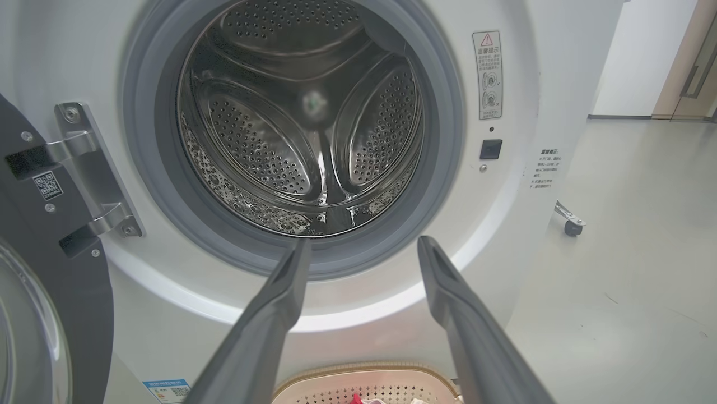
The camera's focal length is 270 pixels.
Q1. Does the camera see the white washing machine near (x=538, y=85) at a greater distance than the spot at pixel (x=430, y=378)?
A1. No.

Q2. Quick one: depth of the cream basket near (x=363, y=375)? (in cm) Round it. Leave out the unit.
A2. 42

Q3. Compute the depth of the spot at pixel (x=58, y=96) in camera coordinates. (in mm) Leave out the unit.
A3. 221

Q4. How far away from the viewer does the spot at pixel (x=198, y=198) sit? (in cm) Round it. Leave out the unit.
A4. 32

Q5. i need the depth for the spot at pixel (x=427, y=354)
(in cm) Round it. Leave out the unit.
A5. 48

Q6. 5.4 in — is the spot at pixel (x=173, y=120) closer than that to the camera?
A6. No.

